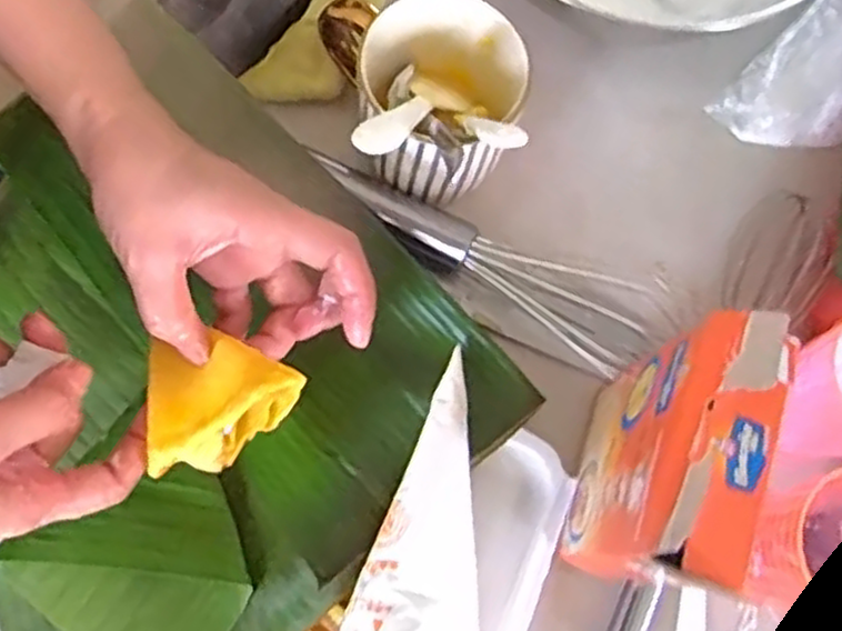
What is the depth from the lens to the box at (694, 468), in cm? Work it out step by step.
Edge pixels: (761, 311), (701, 579)
Physical span parallel to the image plane ≈ 11.5 cm
Span in pixels = √((761 − 701)² + (579 − 311)²) = 275 px
Focal length ≈ 810 px
Distance from the camera = focal length × physical span ÷ span in pixels = 810 × 11.5 ÷ 275 = 33.9 cm
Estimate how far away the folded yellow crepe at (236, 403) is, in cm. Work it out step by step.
Edge pixels: (147, 385), (304, 385)
Physical span parallel to the image plane ≈ 7.2 cm
Span in pixels = 304 − 147 = 157 px
Distance from the camera = focal length × physical span ÷ span in pixels = 810 × 7.2 ÷ 157 = 37.1 cm
